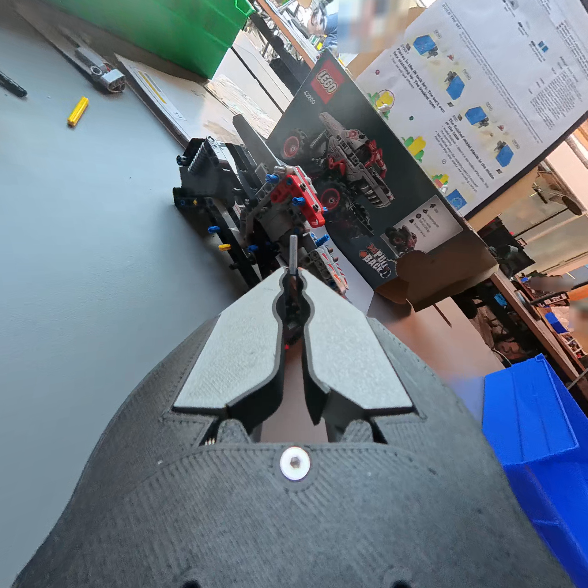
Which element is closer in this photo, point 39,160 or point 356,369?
point 356,369

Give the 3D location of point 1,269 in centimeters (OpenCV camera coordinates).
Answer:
(-14.0, -1.2, 11.9)

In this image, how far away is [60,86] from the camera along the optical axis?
19.3cm

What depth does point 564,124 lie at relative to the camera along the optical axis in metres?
0.395

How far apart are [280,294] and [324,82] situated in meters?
0.299

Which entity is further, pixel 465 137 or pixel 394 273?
pixel 465 137

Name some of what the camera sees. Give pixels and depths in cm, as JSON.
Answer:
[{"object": "yellow axle", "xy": [77, 111], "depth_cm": 18.7}, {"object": "green bin", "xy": [165, 25], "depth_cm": 28.5}, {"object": "thin grey axle", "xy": [293, 251], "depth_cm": 14.9}]

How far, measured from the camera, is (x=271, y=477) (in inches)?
1.88

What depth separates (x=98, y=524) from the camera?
0.042 meters

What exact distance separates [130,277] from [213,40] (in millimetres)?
364

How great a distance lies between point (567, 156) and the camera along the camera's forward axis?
4.530 m

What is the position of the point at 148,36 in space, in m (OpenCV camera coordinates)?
(-0.169, -0.299, 0.287)

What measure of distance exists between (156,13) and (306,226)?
310 millimetres

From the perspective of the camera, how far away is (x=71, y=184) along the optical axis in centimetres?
16.0

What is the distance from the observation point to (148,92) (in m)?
0.246

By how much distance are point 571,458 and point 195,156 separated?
758 mm

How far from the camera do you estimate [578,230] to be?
14.971ft

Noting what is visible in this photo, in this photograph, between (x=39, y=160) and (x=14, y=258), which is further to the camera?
(x=39, y=160)
